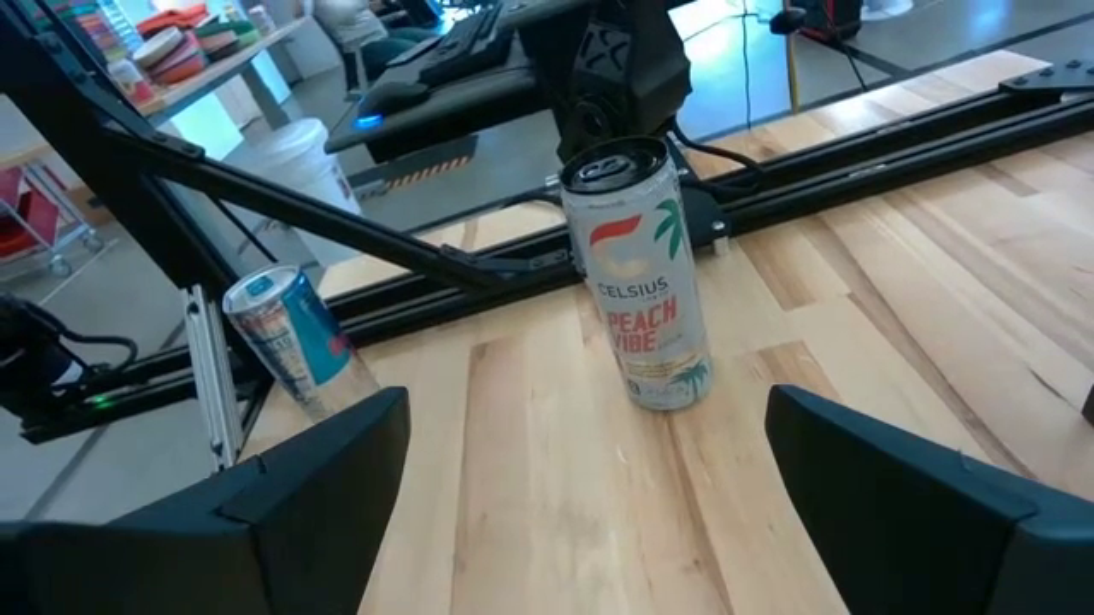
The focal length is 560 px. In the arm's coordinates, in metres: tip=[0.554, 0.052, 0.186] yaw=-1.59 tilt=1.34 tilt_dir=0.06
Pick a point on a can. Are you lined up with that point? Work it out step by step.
Can: at (621, 185)
Spot straight below the gripper: below the picture
Gap right in the picture ~ 0.018 m
Gap up in the picture ~ 0.160 m
Picture right, in the arm's axes = (cos(yaw), sin(yaw)) = (cos(-1.59), sin(-1.59)) = (-0.019, -1.000)
Picture up, in the arm's axes = (-sin(yaw), cos(yaw)) = (1.000, -0.019)
Move = gap right * picture right + gap up * picture up = 0.018 * (-0.019, -1.000) + 0.160 * (1.000, -0.019) = (0.160, -0.021) m
Target = tip + move = (0.554, 0.052) + (0.160, -0.021) = (0.714, 0.031) m
Distance to move = sqrt(0.160**2 + (-0.021)**2) = 0.161 m
Lined up (within 0.02 m)? 0.161 >= 0.02, so no
